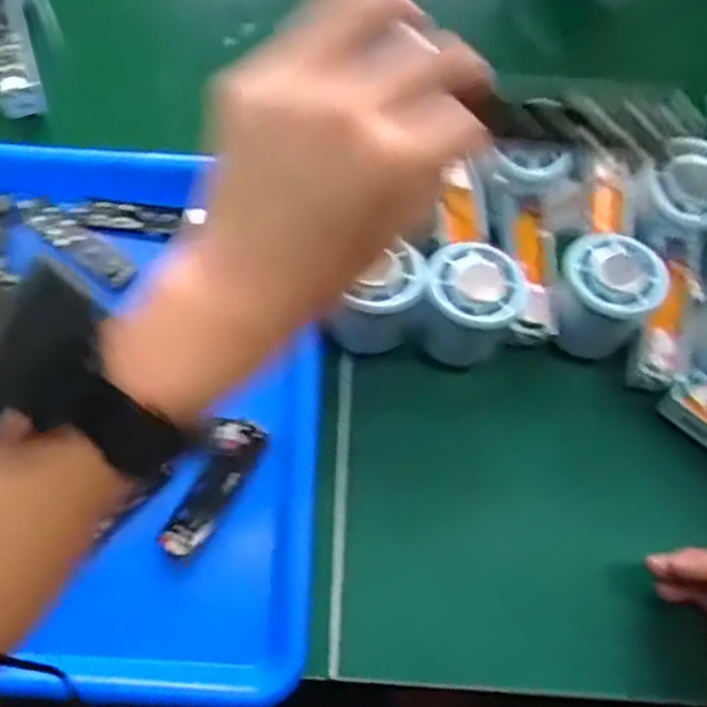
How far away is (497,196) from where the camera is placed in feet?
1.68

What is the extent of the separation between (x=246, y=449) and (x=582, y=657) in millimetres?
246

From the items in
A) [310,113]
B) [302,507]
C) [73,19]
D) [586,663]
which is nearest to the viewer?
[310,113]

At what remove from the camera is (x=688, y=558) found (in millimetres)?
423

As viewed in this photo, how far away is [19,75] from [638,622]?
530mm

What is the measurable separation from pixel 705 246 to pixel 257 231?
342 mm

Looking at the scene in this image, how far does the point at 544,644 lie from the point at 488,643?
4.2cm

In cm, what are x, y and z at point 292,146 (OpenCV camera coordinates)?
(-2.1, -7.0, 26.5)

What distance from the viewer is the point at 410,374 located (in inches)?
20.25

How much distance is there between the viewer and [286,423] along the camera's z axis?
460mm

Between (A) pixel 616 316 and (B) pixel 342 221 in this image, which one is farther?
(A) pixel 616 316

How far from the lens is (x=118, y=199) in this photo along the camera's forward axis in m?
0.51

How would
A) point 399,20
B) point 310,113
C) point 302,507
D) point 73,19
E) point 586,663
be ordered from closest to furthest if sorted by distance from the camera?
point 310,113 < point 399,20 < point 302,507 < point 586,663 < point 73,19

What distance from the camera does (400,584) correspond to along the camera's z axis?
0.56 metres

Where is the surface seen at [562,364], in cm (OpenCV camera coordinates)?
(13.1, 0.7, 49.9)

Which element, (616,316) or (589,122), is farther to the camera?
(616,316)

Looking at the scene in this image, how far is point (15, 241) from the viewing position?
0.50 meters

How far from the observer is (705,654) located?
44.3cm

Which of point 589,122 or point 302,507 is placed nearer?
point 589,122

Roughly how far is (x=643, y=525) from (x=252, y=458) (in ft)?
0.83

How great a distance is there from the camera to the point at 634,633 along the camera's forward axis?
45.7 centimetres

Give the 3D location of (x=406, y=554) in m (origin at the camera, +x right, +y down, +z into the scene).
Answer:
(0.038, 0.144, 0.549)

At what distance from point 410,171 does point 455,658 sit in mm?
389
